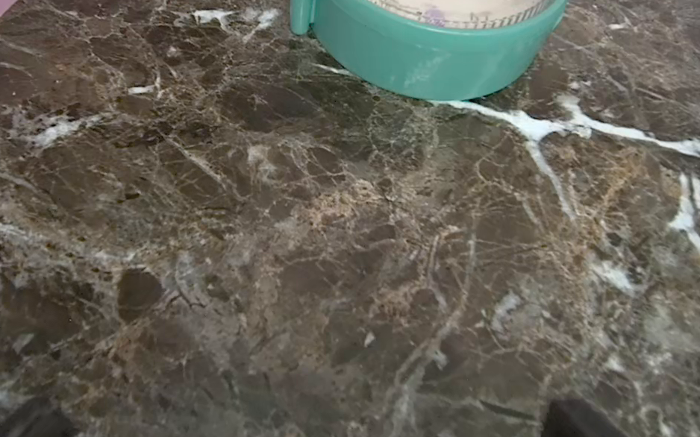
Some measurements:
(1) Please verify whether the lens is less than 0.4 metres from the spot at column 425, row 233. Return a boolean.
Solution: true
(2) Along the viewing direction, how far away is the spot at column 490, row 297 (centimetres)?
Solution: 19.0 centimetres
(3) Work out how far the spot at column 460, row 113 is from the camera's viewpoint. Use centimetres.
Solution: 22.8 centimetres
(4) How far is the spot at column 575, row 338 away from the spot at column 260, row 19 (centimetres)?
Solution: 18.8 centimetres
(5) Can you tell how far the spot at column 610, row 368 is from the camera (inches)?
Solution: 7.3 inches
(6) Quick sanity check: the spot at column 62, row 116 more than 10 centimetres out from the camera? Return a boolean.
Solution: true
